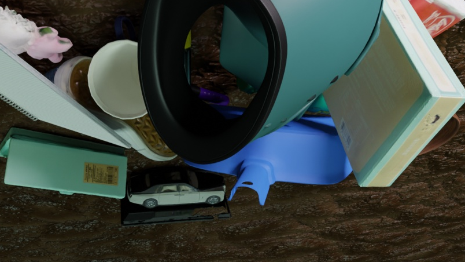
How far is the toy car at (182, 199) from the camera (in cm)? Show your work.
Endpoints: (120, 201), (225, 194)
Real size ≈ 18.3 cm
Size in pixels = sqrt((225 - 120)^2 + (201 - 194)^2) = 105 px
Focal length ≈ 530 px
Distance = focal length * real size / size in pixels = 530 * 18.3 / 105 = 92.4 cm
